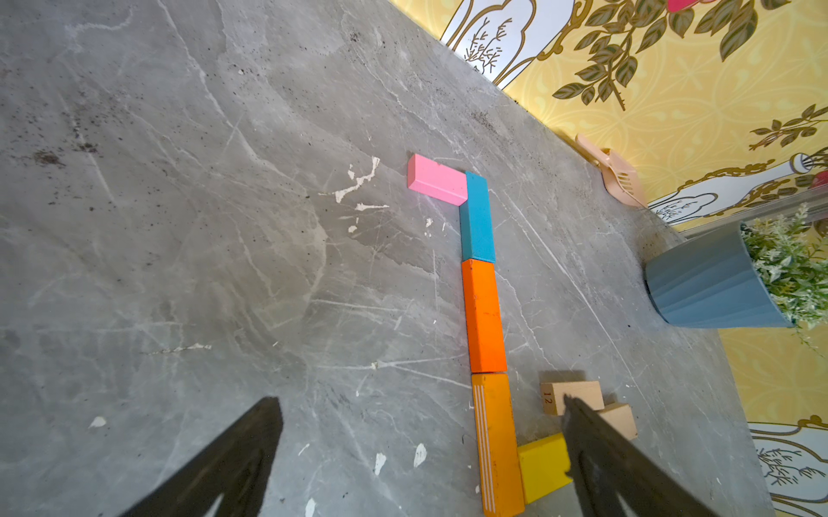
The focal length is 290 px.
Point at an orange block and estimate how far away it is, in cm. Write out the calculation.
Pixel: (484, 327)
Edges: (466, 317), (500, 314)
Span in pixels = sqrt((500 - 466)^2 + (317 - 314)^2) = 34 px
Actual span: about 3.1 cm
Depth = focal length * actual span / span in pixels = 290 * 3.1 / 34 = 26.4 cm
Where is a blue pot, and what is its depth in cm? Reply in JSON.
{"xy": [705, 286], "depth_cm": 38.8}
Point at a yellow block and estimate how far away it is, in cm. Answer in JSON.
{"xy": [544, 456], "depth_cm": 23.2}
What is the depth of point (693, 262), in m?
0.404
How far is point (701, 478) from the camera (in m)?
0.364
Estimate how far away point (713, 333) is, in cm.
54.8
